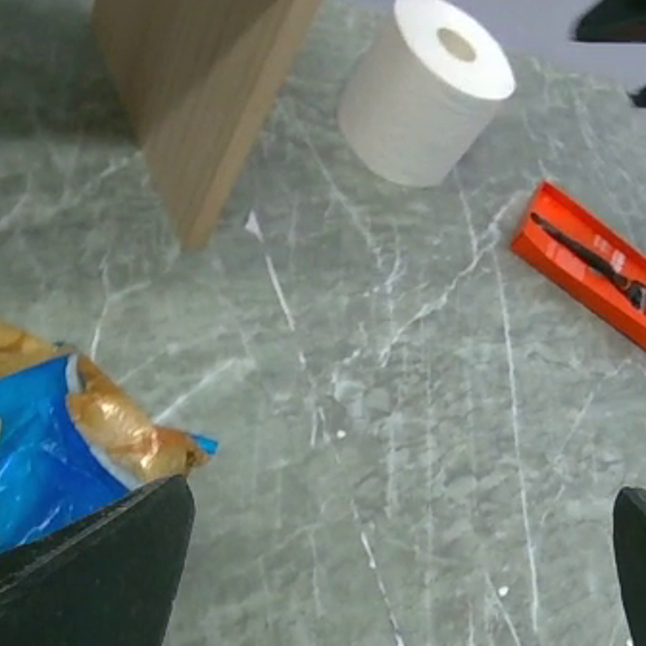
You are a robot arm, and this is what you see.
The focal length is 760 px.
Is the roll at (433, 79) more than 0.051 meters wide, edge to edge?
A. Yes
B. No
A
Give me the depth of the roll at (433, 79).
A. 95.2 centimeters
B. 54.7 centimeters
B
